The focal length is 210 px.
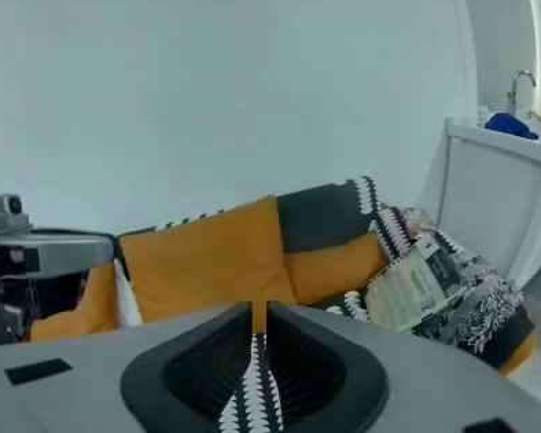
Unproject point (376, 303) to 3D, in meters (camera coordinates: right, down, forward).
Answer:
(0.288, 0.237, 0.517)

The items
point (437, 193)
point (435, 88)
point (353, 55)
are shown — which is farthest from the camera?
point (437, 193)

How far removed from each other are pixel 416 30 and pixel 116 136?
1.12 m

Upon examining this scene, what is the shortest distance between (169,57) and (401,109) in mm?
799

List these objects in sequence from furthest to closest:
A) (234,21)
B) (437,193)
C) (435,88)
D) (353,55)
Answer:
(437,193) > (435,88) > (353,55) > (234,21)

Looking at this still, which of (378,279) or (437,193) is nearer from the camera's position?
(378,279)

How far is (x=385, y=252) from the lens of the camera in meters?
0.62

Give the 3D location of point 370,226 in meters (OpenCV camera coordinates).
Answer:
(0.351, 0.037, 0.700)

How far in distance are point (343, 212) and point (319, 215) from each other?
8.7 centimetres

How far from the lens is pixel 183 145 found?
0.60 metres

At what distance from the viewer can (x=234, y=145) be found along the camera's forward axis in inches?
24.52

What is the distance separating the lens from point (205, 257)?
57.5 cm

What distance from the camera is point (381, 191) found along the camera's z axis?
0.77 metres

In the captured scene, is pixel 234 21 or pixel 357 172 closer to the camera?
pixel 234 21

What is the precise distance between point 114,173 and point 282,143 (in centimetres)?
58.8

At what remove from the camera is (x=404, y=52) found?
53.6 centimetres

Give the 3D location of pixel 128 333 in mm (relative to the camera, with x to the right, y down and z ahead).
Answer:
(-51, 44, 62)

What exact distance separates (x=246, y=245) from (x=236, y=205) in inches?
7.41

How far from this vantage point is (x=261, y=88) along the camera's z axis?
556 mm

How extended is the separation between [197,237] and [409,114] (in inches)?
33.82

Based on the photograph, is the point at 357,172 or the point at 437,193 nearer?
the point at 357,172

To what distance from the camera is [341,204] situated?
0.69 metres

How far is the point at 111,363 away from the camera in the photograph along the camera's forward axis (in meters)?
0.04
